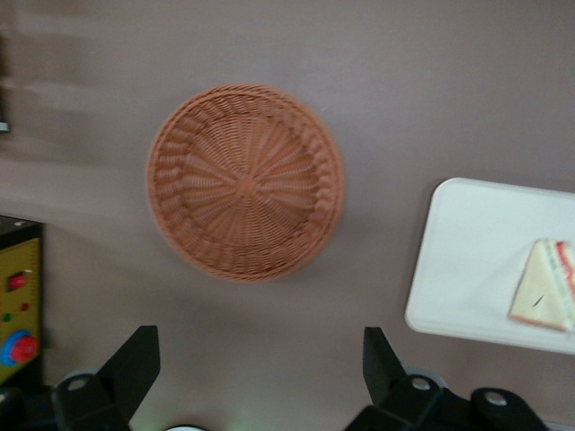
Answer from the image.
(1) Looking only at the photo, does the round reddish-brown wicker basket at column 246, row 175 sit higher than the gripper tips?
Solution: Yes
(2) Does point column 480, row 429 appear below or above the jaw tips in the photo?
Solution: Below
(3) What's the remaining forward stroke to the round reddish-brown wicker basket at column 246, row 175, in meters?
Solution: 0.403 meters
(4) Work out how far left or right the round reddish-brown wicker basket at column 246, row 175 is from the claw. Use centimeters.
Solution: Left: 5.4 centimeters
